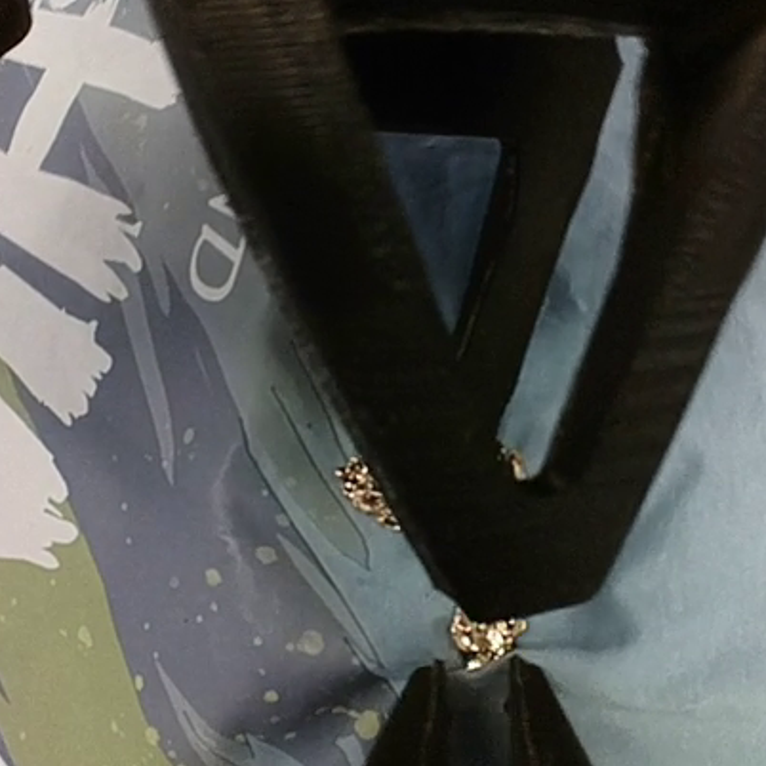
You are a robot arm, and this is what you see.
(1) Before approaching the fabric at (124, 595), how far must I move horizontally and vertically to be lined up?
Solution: 6.5 centimetres to the left, then 0.6 centimetres up
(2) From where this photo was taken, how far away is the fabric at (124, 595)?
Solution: 10.1 centimetres
